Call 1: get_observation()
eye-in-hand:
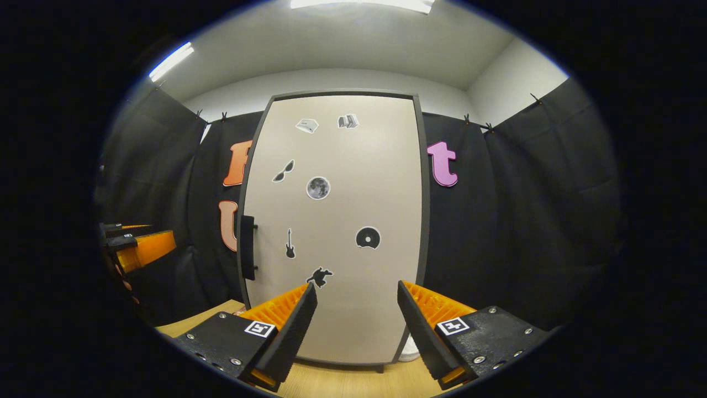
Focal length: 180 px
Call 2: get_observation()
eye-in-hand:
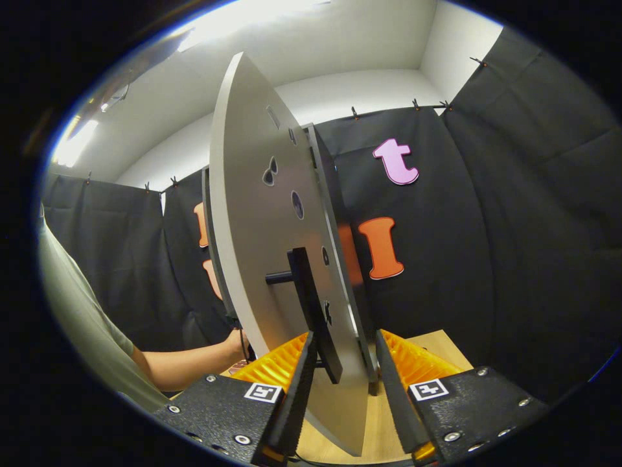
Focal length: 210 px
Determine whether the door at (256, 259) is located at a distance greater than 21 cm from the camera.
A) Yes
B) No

B

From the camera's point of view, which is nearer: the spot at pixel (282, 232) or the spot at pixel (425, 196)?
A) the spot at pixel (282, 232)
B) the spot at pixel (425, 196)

A

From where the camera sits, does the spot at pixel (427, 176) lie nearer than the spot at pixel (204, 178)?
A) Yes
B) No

B

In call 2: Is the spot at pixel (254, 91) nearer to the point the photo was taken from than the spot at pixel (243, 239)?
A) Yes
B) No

B

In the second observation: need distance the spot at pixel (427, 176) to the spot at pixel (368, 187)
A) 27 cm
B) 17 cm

A

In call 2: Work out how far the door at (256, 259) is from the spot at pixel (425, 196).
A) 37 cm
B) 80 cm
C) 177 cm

B

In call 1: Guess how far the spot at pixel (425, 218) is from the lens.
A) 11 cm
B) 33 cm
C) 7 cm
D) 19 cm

B

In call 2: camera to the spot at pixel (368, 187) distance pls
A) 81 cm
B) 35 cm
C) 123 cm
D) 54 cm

A

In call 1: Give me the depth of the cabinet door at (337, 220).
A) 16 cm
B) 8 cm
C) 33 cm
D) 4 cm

C

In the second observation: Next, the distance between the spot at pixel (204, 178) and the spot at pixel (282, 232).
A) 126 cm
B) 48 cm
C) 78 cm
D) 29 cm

D

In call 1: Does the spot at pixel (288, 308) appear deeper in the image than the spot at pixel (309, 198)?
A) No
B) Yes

A

